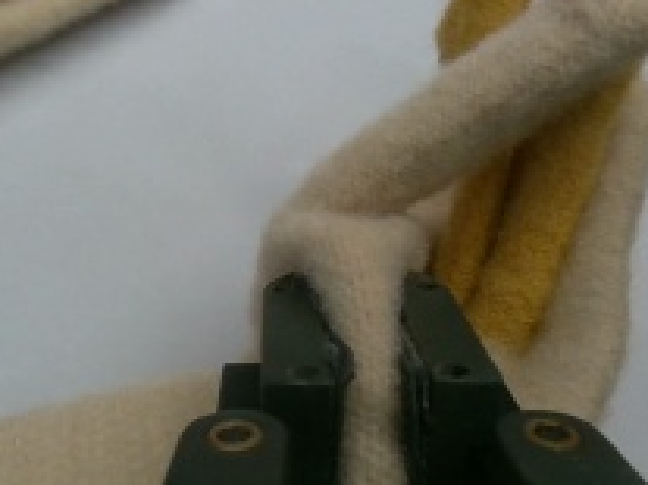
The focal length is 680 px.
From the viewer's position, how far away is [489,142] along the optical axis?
0.11m

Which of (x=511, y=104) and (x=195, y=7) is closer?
(x=511, y=104)

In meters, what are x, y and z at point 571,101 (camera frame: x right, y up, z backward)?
(0.036, 0.021, -0.104)

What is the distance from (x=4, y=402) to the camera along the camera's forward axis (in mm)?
139

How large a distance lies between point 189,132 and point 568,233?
10.5 centimetres

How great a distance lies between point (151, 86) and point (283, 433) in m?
0.14

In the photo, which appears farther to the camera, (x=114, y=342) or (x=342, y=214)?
(x=114, y=342)

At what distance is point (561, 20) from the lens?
97 millimetres

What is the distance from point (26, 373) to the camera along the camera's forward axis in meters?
0.14

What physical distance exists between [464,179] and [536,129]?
19 millimetres

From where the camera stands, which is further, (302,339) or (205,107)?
(205,107)

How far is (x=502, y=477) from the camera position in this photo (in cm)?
7.2

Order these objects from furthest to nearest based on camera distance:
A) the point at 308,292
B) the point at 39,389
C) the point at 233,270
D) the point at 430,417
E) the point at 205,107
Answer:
the point at 205,107 → the point at 233,270 → the point at 39,389 → the point at 308,292 → the point at 430,417

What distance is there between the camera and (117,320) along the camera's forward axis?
0.502ft

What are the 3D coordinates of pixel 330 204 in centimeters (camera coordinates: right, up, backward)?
(0.1, 0.6, -11.7)

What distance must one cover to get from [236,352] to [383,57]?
0.11 meters

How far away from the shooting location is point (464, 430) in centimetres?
8.0

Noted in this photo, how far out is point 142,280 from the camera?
0.16m

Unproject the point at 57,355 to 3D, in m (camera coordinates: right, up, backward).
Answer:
(-0.059, -0.025, -0.147)

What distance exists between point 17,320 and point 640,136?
136mm

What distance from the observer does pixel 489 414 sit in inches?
3.17

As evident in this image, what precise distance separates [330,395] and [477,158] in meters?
0.05

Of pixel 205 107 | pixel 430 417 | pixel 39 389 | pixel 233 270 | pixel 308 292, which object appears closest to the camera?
pixel 430 417
